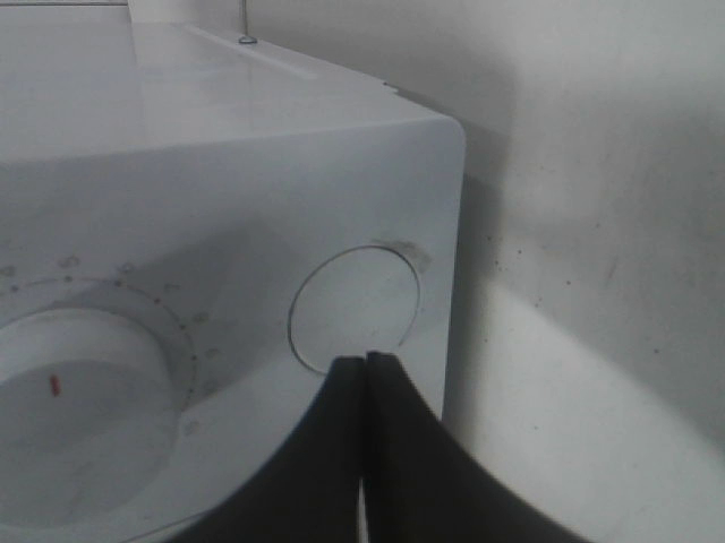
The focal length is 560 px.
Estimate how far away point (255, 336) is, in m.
0.128
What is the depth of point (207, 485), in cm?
14.0
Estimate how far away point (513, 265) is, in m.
0.150
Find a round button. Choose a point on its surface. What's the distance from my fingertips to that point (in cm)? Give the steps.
Where the fingertips would meet: pixel (362, 395), depth ≈ 12.0 cm
Round button: pixel (354, 306), depth ≈ 13.8 cm
Forward = object depth - fingertip depth = 13.8 - 12.0 = 1.8 cm
Right of the fingertips ≈ -0.2 cm
Down from the fingertips ≈ -1.7 cm
Distance = √(forward² + right² + down²) = √(1.8² + (-0.2)² + (-1.7)²) = 2.5 cm
